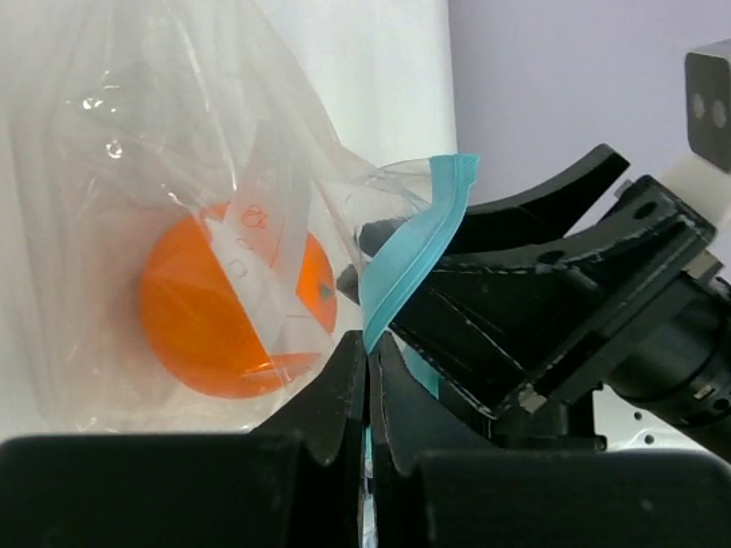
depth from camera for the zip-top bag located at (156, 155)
Approximately 22.0 centimeters.

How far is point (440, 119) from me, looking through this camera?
The depth is 61.1 centimeters.

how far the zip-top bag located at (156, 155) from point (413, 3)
approx 41.4 centimeters

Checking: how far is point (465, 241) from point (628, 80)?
That's roughly 52.0 centimeters.

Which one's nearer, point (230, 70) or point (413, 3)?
Point (230, 70).

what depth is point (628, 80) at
Its depth is about 62.7 centimeters.

